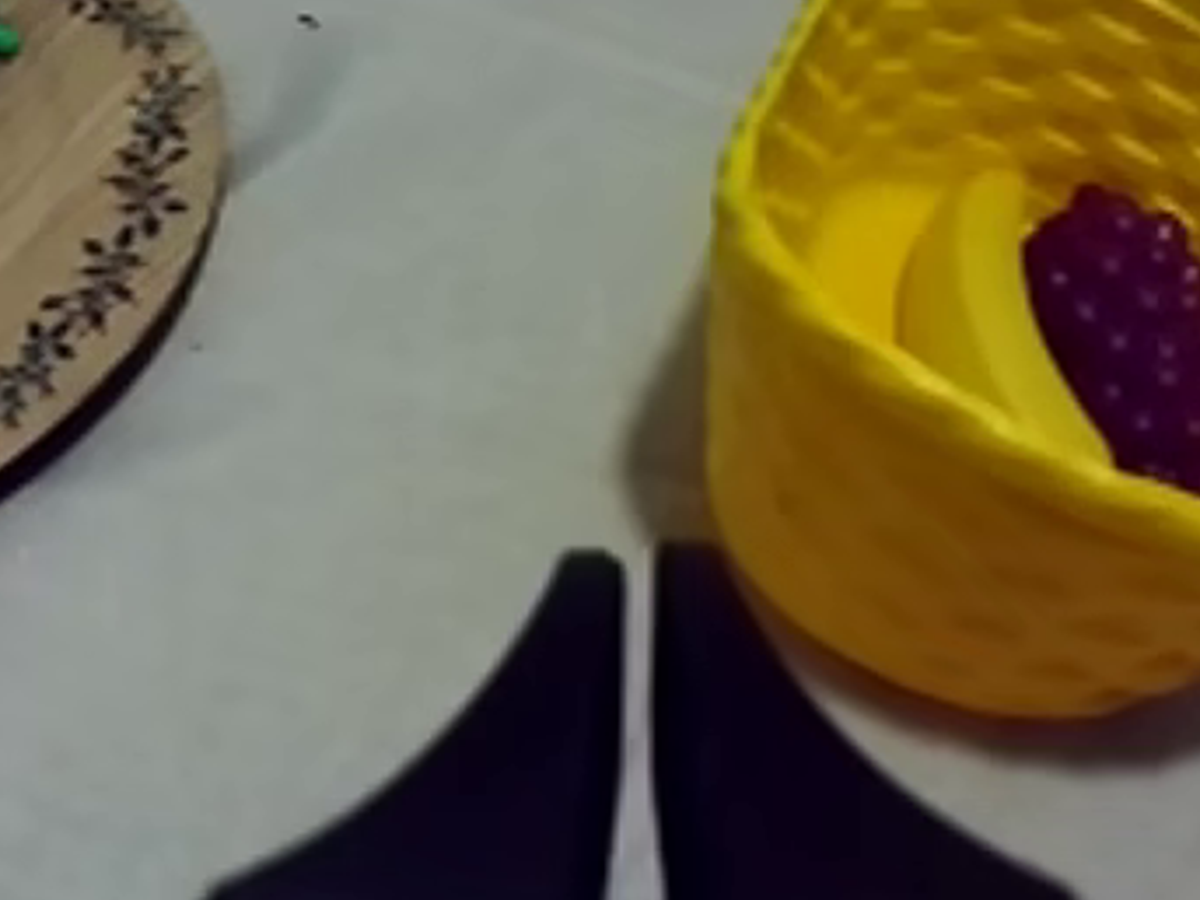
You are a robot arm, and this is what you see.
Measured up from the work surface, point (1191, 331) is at 4.5 centimetres.
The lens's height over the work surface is 27.1 centimetres.
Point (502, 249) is 0.0 centimetres above the work surface.
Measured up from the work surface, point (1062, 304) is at 3.5 centimetres.
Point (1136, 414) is 3.3 centimetres above the work surface.
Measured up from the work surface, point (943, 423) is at 10.3 centimetres.
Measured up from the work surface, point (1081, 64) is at 6.4 centimetres.
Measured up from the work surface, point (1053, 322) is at 3.1 centimetres.
